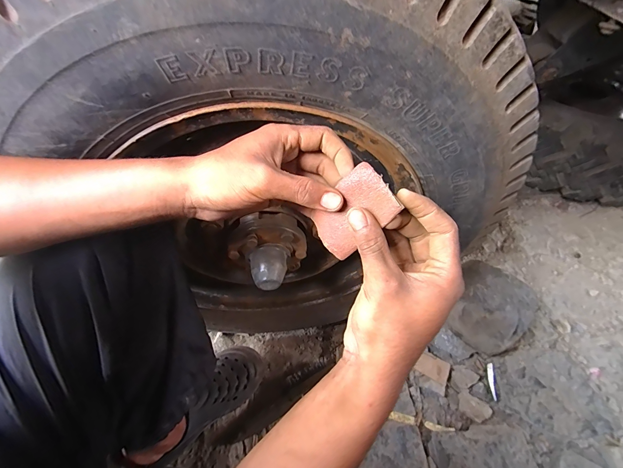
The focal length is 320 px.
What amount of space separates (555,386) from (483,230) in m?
0.432

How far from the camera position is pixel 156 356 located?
1.382ft

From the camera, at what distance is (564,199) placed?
0.979 m

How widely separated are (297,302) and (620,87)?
124.7cm

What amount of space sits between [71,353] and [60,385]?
36 millimetres

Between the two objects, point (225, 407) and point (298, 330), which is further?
point (298, 330)

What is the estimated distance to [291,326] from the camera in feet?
2.355

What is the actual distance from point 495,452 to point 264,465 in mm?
561

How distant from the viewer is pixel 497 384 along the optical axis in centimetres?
68.3

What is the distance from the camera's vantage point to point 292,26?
226 millimetres

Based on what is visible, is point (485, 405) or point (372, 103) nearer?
point (372, 103)

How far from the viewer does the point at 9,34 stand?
8.57 inches

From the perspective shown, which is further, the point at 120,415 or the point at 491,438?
the point at 491,438

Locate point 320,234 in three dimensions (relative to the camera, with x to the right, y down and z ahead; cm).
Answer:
(0.8, 0.1, 27.7)

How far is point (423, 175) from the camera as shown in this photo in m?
0.379

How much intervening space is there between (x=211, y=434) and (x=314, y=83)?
637 millimetres

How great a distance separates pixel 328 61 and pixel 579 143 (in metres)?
0.885

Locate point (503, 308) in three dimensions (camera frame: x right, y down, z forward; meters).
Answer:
(0.386, 0.150, 0.638)

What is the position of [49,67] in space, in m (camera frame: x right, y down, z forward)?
(-0.190, -0.121, 0.231)

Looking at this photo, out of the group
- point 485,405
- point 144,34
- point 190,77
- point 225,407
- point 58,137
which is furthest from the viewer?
point 485,405

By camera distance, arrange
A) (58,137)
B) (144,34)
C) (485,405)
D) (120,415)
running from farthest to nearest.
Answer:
(485,405), (120,415), (58,137), (144,34)

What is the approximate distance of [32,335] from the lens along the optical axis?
304mm

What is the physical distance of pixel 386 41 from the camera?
242 mm
